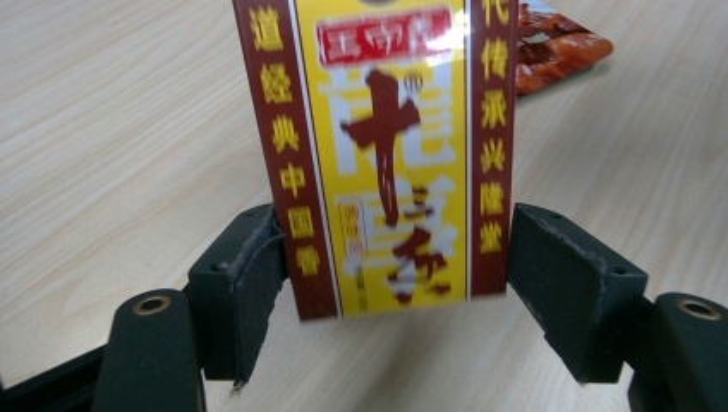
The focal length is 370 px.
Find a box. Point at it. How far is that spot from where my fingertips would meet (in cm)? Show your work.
Where the fingertips would meet: pixel (395, 231), depth ≈ 11.4 cm
Box: pixel (383, 83), depth ≈ 7.6 cm
Ahead = object depth - fingertip depth = 7.6 - 11.4 = -3.8 cm
Right of the fingertips ≈ -0.6 cm
Down from the fingertips ≈ -3.3 cm
Distance = √(ahead² + right² + down²) = √((-3.8)² + (-0.6)² + (-3.3)²) = 5.1 cm
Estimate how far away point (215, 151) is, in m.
0.193
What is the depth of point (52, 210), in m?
0.178
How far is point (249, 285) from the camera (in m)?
0.071
